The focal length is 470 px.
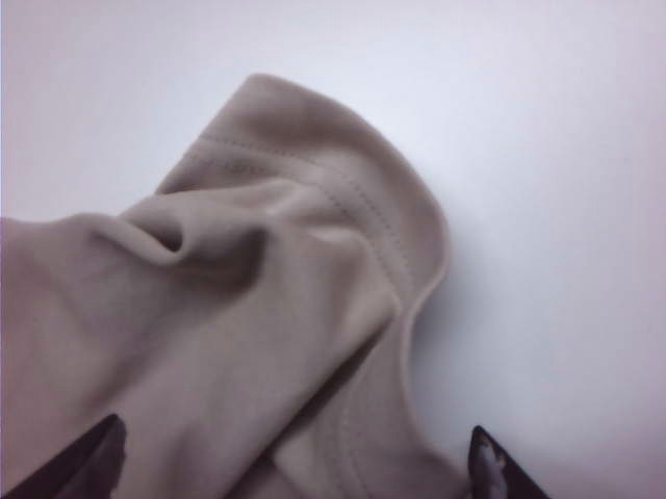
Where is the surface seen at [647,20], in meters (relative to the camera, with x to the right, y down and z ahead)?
(0.075, -0.055, 0.115)

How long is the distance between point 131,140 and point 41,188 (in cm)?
3.6

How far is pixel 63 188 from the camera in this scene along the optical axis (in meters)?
0.15

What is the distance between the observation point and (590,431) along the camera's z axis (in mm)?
110

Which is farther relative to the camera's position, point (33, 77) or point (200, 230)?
point (33, 77)

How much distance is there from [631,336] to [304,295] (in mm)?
76

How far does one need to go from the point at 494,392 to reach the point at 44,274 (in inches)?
4.63

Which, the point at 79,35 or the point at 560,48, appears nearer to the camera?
the point at 560,48

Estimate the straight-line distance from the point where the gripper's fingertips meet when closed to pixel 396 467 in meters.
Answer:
0.02

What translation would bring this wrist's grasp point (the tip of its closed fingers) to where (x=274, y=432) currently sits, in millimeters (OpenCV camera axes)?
(-6, 5, 12)

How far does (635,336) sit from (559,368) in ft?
0.06

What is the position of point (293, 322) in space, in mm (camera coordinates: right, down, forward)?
(-10, 17, 105)

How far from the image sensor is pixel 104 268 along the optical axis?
115 mm

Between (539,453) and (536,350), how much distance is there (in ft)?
0.08

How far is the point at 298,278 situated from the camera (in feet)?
0.34

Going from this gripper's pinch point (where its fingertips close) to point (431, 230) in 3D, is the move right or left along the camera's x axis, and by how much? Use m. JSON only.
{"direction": "right", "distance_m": 0.030}

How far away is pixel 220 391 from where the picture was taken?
0.11m

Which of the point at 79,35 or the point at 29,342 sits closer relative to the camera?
the point at 29,342

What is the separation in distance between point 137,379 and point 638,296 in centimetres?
12.2

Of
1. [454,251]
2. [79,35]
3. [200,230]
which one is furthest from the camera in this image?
[79,35]

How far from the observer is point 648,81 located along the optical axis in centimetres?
11.3

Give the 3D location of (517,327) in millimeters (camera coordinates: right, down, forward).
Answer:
(44, 20, 116)

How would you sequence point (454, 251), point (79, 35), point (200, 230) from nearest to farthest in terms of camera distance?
point (200, 230)
point (454, 251)
point (79, 35)

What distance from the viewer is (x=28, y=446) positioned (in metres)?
0.13

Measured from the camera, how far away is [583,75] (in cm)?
11.7

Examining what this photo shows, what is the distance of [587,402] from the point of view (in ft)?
0.36
